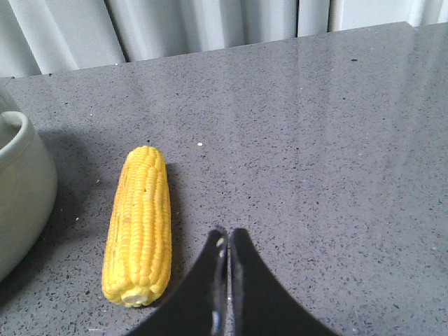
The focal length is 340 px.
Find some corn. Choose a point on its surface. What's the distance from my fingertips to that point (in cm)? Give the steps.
Where the fingertips would meet: pixel (228, 253), depth ≈ 11.7 cm
Corn: pixel (137, 255), depth ≈ 24.8 cm
Forward = object depth − fingertip depth = 24.8 − 11.7 = 13.1 cm
Right of the fingertips ≈ -6.5 cm
Down from the fingertips ≈ 3.6 cm
Total distance = √(forward² + right² + down²) = √(13.1² + (-6.5)² + 3.6²) = 15.1 cm
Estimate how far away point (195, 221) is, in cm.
32.2
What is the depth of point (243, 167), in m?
0.369
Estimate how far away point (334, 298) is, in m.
0.254
